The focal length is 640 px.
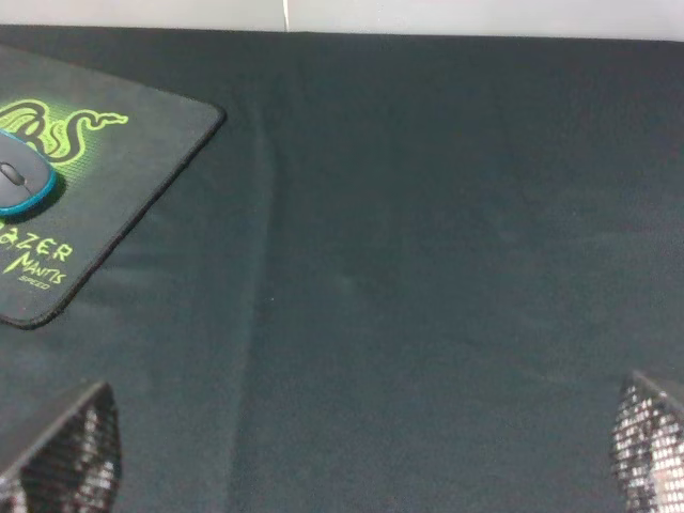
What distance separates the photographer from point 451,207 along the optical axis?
1.583 feet

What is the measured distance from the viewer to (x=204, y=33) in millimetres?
641

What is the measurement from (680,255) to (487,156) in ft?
0.515

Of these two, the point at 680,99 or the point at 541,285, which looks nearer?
the point at 541,285

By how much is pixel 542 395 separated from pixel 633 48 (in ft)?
1.281

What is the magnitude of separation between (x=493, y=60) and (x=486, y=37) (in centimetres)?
3.7

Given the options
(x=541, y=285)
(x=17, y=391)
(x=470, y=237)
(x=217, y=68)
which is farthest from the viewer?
(x=217, y=68)

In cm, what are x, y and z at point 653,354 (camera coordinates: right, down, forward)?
(19.3, 5.8, 40.0)

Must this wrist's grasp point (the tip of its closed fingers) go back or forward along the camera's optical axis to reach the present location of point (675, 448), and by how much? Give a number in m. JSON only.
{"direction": "back", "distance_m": 0.017}

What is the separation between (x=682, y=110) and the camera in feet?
1.799

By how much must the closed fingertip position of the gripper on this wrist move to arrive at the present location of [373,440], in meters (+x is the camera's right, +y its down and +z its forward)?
(0.015, 0.073, 0.249)

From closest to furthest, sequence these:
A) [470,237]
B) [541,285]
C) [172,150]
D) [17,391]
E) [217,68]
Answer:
[17,391] < [541,285] < [470,237] < [172,150] < [217,68]

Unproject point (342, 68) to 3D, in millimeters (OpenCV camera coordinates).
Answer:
(3, -177, 599)

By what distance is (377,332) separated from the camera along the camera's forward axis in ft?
1.357

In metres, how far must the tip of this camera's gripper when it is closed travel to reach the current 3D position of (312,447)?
0.260

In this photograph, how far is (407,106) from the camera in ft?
1.844

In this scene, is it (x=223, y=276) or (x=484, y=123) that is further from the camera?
(x=484, y=123)

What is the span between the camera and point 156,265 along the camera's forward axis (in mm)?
454

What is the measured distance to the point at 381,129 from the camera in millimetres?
543

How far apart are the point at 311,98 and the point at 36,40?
0.951 ft

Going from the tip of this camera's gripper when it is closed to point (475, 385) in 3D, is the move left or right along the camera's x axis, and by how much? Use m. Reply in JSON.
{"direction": "right", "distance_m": 0.077}

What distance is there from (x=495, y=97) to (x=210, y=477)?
394 millimetres

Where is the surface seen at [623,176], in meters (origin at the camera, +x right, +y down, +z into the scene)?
(0.218, -0.064, 0.499)

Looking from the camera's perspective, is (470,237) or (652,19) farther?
(652,19)

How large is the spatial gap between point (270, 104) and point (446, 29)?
19.8 cm

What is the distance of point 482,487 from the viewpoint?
35.1 centimetres

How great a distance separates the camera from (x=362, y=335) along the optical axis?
41.3cm
